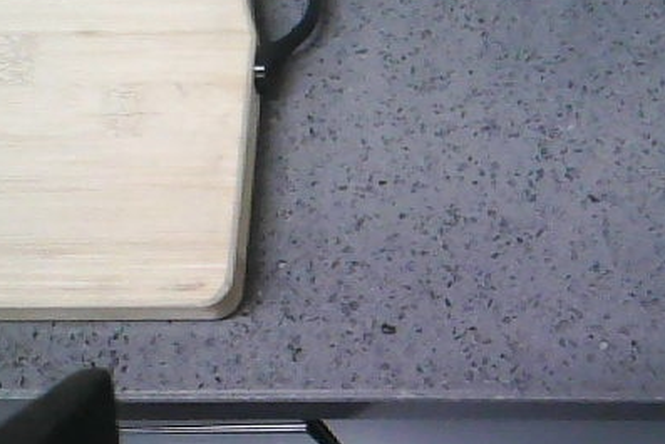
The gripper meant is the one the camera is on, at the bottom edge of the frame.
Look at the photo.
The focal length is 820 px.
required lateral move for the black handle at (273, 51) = Left
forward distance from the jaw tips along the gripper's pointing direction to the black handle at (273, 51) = 0.194 m
